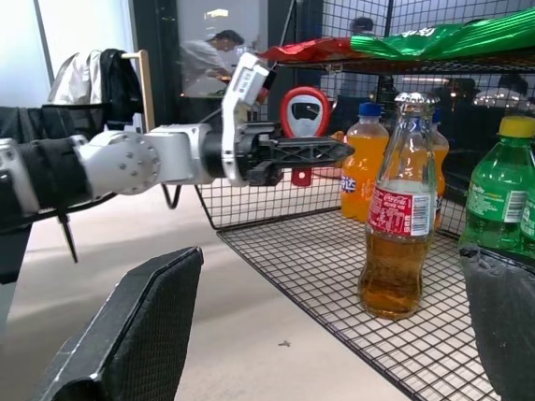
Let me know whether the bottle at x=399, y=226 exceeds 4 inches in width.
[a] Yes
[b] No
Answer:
[b]
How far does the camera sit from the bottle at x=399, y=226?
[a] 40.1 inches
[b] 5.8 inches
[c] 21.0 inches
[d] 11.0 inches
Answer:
[d]
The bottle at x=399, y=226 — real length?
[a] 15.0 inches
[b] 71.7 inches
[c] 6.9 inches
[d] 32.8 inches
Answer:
[c]
